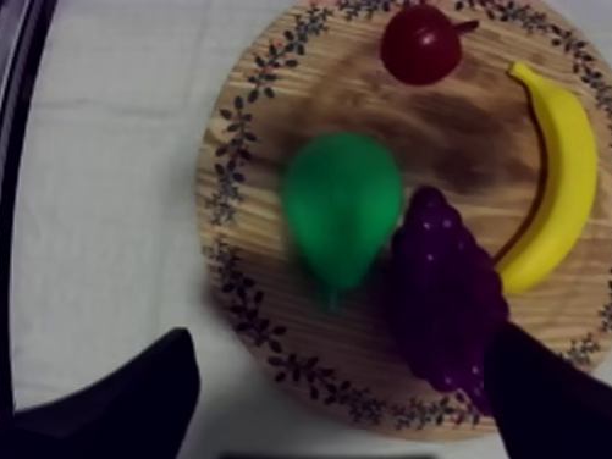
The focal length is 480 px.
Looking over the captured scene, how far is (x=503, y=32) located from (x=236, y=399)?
0.951ft

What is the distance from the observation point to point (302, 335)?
0.268 metres

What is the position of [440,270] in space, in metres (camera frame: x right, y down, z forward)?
(0.068, 0.021, 0.236)

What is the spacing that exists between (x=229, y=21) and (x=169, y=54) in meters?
0.043

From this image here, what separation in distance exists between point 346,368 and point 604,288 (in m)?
0.176

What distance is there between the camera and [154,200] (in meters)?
0.277

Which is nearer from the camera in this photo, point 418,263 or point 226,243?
point 418,263

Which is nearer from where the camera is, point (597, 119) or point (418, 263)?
point (418, 263)

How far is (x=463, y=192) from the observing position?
276mm

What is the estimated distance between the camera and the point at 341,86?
10.82 inches

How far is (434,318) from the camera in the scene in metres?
0.233

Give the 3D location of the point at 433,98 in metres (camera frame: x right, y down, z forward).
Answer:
(0.077, -0.081, 0.277)

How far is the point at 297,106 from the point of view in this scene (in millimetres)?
273

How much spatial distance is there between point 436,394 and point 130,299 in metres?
0.195

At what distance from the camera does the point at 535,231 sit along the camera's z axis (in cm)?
25.2

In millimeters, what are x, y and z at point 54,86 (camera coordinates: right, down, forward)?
(-171, -95, 277)

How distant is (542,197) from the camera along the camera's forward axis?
27.4 centimetres

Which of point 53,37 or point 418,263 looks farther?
point 53,37

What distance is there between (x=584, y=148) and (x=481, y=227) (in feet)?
0.265

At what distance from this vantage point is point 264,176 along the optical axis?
10.66 inches

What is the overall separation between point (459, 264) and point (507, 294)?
0.049 metres
